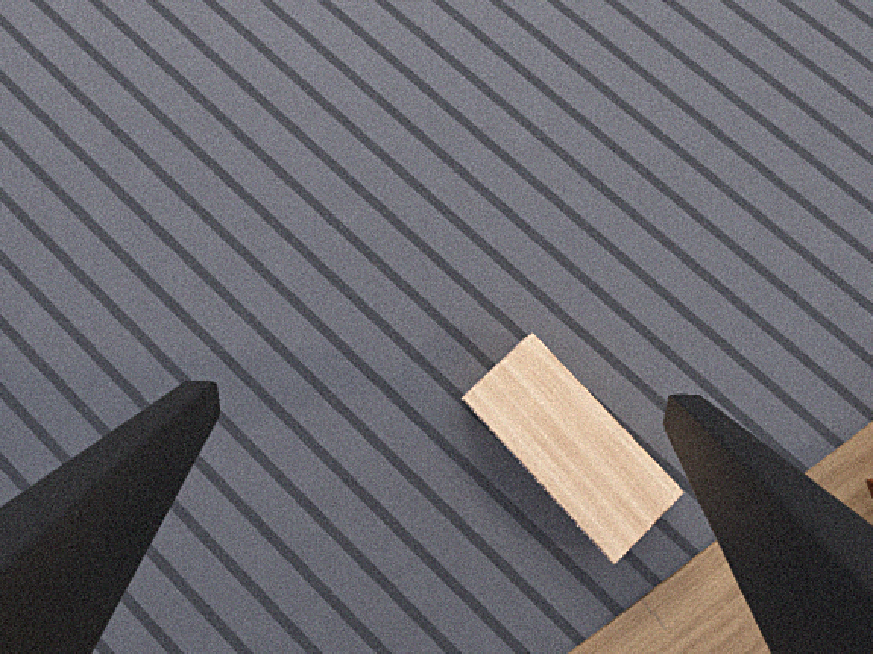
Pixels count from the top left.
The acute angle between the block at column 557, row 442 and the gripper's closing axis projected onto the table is 46 deg.
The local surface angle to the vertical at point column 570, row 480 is 90 deg.
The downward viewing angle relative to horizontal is 84 deg.
